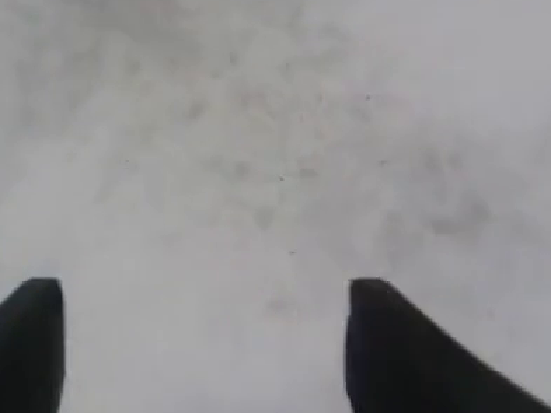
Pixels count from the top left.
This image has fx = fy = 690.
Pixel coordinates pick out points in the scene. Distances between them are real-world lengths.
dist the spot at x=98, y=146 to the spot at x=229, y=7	4 inches
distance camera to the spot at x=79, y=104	14 inches
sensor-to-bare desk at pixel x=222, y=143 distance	14 inches
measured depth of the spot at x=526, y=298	13 inches
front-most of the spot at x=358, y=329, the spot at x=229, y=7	The spot at x=358, y=329
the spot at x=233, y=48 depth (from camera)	14 inches
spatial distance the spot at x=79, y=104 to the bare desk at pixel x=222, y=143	3 inches
